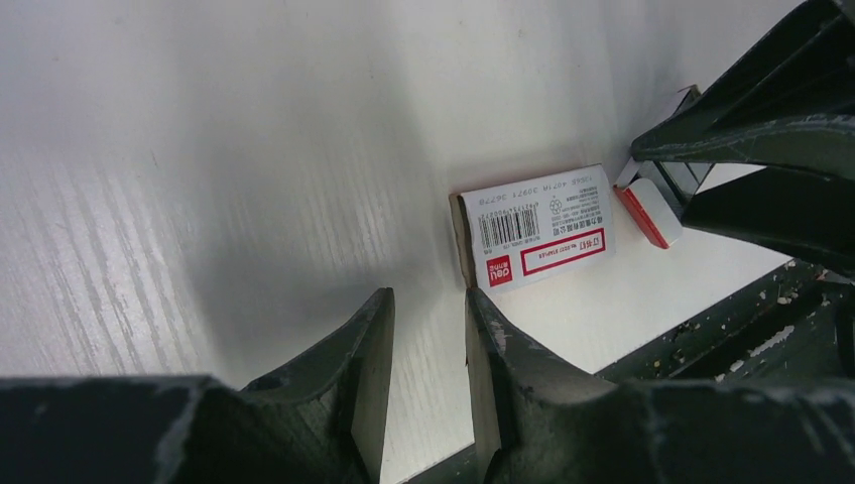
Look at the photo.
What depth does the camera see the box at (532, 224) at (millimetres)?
~164 millimetres.
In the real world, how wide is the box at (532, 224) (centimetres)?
~3.8 centimetres.
